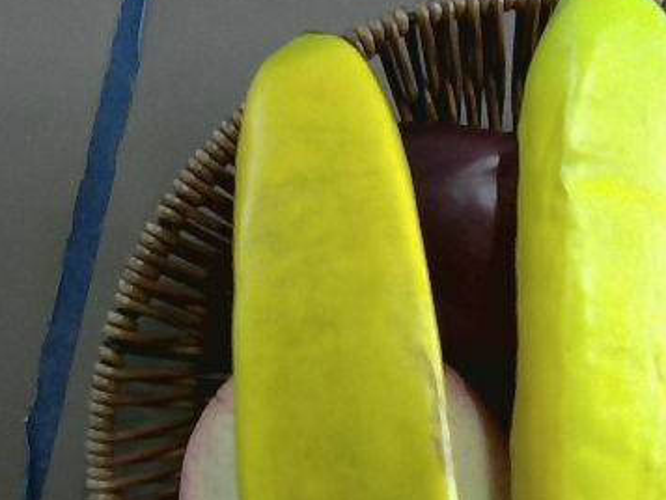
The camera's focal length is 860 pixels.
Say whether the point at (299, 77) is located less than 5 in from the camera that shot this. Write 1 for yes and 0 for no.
0
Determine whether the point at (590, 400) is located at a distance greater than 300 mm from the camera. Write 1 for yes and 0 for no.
0
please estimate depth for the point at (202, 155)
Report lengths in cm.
21.6 cm
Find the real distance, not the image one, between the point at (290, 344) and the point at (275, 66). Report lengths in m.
0.061 m
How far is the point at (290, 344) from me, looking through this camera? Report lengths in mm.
155 mm
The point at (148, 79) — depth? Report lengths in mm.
263 mm
